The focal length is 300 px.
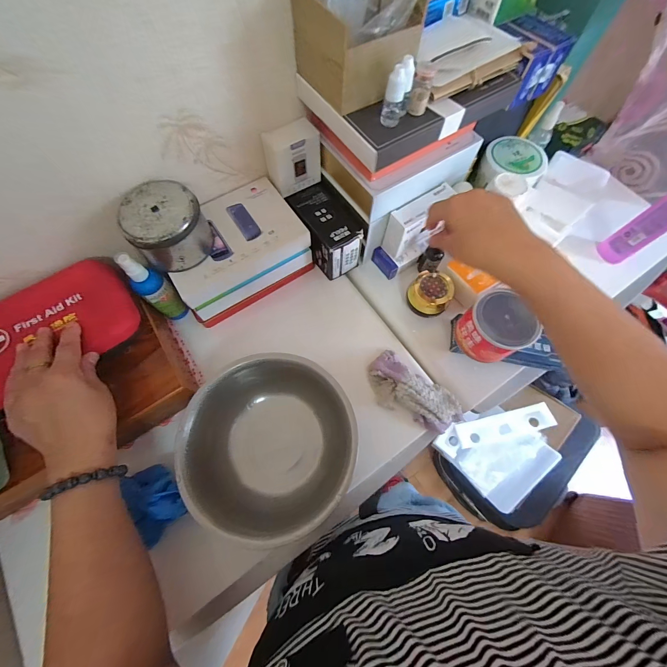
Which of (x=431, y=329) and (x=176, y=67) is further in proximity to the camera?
(x=431, y=329)

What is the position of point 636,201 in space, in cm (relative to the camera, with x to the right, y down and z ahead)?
(59.5, -25.8, 58.8)

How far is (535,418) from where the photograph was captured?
3.442 ft

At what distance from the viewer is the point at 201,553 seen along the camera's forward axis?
1.297 feet

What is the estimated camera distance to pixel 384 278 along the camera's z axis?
1.698 ft

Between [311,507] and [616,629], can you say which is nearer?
[616,629]

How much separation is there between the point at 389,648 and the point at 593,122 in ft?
2.781

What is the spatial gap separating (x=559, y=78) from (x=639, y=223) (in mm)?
255

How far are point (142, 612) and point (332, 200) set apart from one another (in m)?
0.537

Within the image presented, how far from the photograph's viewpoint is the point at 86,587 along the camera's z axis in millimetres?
258

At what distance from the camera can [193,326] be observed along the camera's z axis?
47.4 cm

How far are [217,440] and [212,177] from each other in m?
0.354

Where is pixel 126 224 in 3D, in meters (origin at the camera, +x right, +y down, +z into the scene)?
(-0.236, -0.124, 0.341)

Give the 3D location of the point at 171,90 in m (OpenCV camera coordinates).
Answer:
(-0.170, -0.255, 0.315)

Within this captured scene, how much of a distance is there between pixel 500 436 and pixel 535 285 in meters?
0.963

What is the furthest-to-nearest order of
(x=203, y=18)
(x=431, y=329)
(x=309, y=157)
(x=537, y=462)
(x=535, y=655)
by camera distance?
(x=537, y=462) → (x=431, y=329) → (x=309, y=157) → (x=203, y=18) → (x=535, y=655)

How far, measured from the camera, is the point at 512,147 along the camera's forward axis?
1.582 feet

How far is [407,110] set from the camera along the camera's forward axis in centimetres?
34.3

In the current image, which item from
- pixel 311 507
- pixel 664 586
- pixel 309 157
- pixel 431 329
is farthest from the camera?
pixel 431 329

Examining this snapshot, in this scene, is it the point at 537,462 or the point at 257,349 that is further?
the point at 537,462

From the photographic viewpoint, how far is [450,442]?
3.607ft

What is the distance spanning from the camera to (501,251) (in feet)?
0.950

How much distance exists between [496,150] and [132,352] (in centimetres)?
62.0
